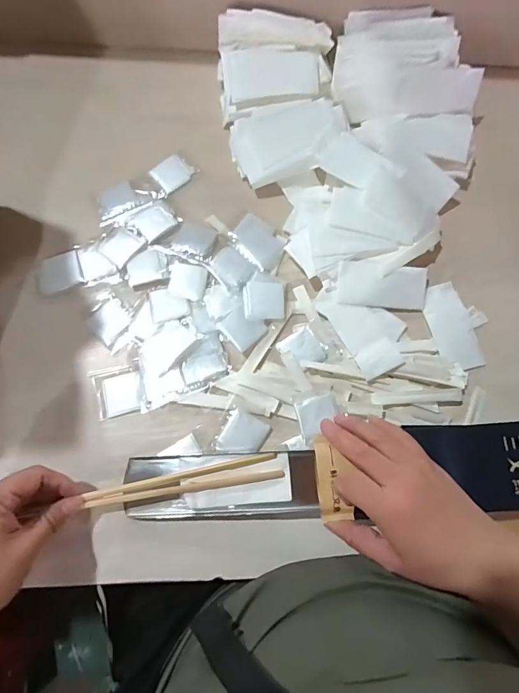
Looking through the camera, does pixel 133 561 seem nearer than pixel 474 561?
No

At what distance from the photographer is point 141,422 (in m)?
0.380

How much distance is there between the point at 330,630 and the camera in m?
0.275

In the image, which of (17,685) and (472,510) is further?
(17,685)

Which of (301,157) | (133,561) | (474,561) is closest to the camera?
(474,561)

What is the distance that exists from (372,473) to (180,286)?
26.1cm

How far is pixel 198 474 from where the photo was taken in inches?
14.05

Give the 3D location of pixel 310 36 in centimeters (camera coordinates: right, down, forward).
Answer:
(5.9, -35.9, 44.9)

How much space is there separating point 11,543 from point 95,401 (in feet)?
0.449

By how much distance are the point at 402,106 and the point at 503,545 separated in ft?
1.464

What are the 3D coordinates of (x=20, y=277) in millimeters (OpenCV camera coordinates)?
(-258, -74, 417)

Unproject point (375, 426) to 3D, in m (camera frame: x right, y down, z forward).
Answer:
(0.103, 0.071, 0.344)

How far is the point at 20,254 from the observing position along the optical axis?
0.422 meters

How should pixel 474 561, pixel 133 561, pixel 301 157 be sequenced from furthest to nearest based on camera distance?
pixel 301 157 → pixel 133 561 → pixel 474 561

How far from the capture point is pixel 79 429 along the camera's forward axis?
38.0 cm

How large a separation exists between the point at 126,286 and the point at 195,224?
103 millimetres

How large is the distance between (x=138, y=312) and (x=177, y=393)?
96mm

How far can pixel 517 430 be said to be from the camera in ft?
1.162

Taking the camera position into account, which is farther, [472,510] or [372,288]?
[372,288]

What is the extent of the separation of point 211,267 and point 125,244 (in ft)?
0.330

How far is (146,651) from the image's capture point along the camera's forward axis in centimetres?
36.3

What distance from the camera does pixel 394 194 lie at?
409mm

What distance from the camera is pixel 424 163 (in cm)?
43.6
